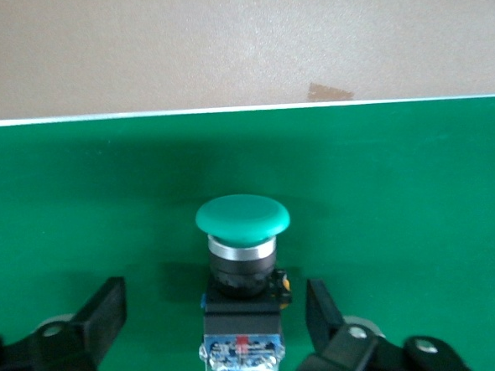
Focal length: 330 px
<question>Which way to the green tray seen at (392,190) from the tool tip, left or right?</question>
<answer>Right, no doubt.</answer>
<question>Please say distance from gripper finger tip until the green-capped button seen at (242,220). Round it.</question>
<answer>Around 0.05 meters to the green-capped button seen at (242,220).</answer>
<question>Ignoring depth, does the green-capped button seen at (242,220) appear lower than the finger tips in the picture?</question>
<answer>No.</answer>
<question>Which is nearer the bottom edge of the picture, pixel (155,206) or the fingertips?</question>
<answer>The fingertips are closer to the bottom edge than pixel (155,206).</answer>
